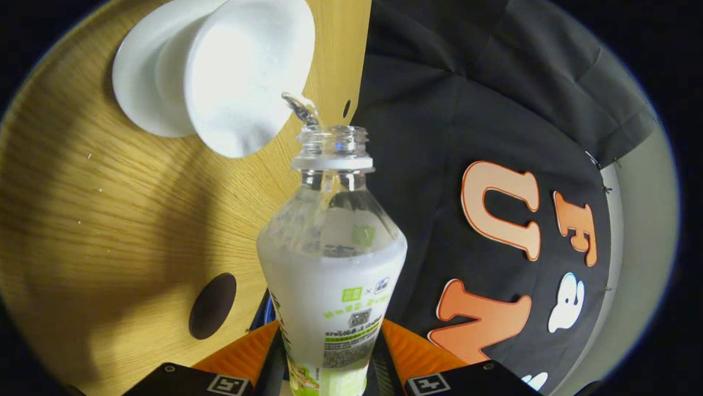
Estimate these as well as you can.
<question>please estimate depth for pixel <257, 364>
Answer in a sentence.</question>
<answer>The distance from the camera to pixel <257, 364> is 7.3 cm.</answer>
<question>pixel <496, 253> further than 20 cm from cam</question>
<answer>Yes.</answer>
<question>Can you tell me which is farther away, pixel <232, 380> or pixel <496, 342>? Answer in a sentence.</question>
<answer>Of pixel <232, 380> and pixel <496, 342>, the one with the larger depth is pixel <496, 342>.</answer>
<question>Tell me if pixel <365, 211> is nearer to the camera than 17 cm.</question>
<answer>Yes.</answer>
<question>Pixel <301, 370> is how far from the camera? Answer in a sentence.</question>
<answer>The camera's distance to pixel <301, 370> comes out to 9.0 cm.</answer>
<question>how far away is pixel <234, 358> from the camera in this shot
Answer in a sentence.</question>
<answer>Measured from the camera, pixel <234, 358> is 7.3 cm away.</answer>
